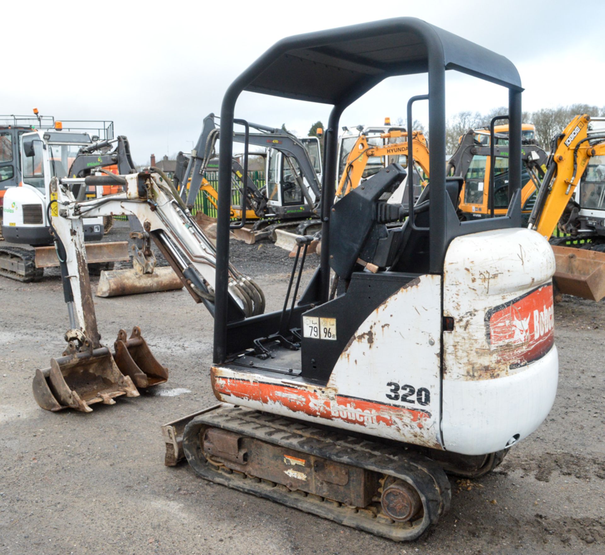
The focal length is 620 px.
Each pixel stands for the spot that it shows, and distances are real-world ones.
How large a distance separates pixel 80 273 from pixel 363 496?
3.28 metres

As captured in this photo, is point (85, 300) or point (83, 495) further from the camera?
point (85, 300)

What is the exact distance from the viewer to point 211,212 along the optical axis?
23094 millimetres

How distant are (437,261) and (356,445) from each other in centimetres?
119

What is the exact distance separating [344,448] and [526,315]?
3.93ft

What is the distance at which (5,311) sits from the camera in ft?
30.0

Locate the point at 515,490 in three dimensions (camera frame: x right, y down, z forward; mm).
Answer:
(1311, 1316, 3852)

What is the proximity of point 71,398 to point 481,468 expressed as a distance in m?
3.28

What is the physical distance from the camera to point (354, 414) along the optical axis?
317cm

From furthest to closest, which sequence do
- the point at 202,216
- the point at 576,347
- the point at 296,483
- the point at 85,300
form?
the point at 202,216 > the point at 576,347 > the point at 85,300 > the point at 296,483

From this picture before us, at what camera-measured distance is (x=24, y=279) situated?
1156 centimetres

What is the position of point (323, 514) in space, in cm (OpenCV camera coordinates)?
(12, 130, 344)

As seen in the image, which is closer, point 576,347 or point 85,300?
point 85,300

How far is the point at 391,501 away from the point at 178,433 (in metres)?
1.62

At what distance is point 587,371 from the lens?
20.3 ft

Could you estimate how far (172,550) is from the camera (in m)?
3.21

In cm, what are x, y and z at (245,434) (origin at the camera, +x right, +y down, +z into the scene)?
(-34, 93, 369)

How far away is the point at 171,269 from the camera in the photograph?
10945 millimetres

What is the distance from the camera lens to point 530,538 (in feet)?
10.9

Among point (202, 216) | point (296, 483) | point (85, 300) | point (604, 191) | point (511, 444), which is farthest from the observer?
point (202, 216)

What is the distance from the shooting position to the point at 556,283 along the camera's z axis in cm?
845

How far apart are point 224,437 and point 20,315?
20.5 feet

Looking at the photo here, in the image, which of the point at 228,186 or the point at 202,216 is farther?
the point at 202,216
